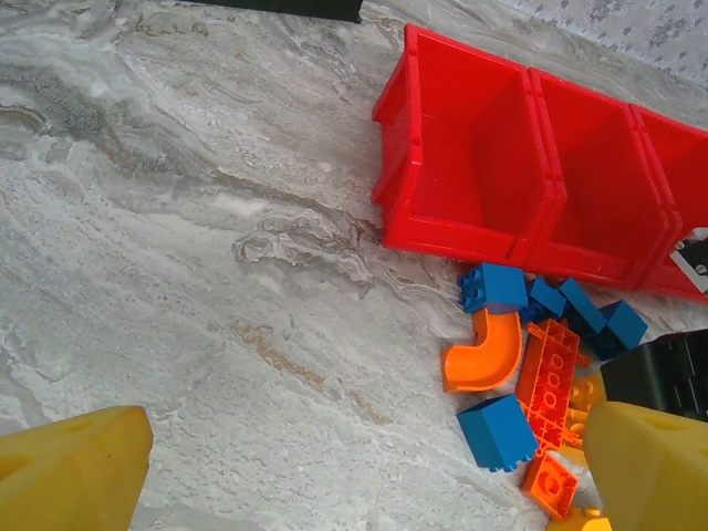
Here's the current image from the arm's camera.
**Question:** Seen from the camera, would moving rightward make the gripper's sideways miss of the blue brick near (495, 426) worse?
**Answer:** No.

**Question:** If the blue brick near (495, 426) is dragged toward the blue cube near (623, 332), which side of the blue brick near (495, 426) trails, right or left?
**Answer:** Left.

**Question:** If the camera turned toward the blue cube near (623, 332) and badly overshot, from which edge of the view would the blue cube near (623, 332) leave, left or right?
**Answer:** Left.

